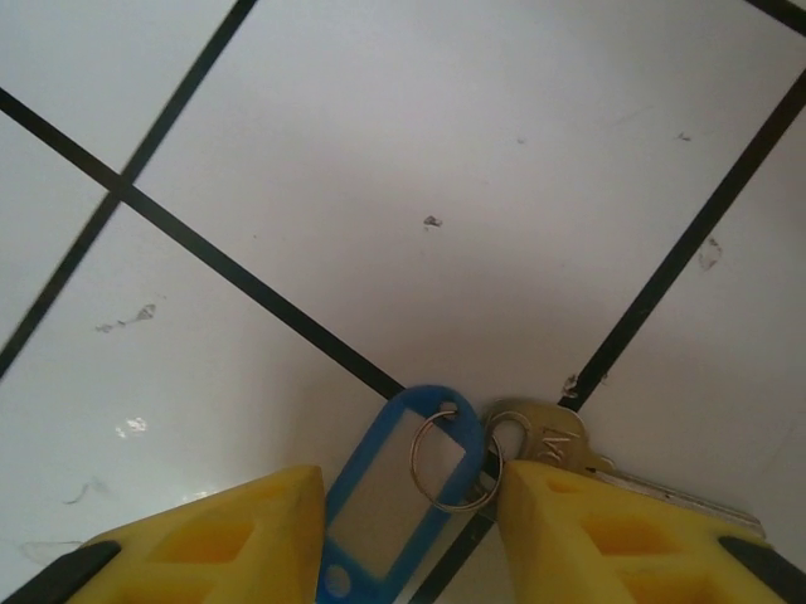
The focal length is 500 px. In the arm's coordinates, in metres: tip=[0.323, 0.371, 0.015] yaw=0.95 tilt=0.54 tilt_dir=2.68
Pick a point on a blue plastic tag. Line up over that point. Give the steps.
Blue plastic tag: at (345, 581)
Where the gripper would land: (415, 485)
Offset right in the picture ≈ -0.015 m
Offset up in the picture ≈ -0.019 m
Picture right, in the arm's axes = (cos(yaw), sin(yaw)) = (cos(0.95), sin(0.95)) = (0.582, 0.813)
Picture up, in the arm's axes = (-sin(yaw), cos(yaw)) = (-0.813, 0.582)
Move = offset right * picture right + offset up * picture up = -0.015 * (0.582, 0.813) + (-0.019) * (-0.813, 0.582) = (0.007, -0.023) m
Target = tip + move = (0.323, 0.371) + (0.007, -0.023) = (0.330, 0.348) m
Distance to move = sqrt(0.007^2 + (-0.023)^2) = 0.024 m
Already lined up (within 0.02 m)? 0.024 >= 0.02, so no
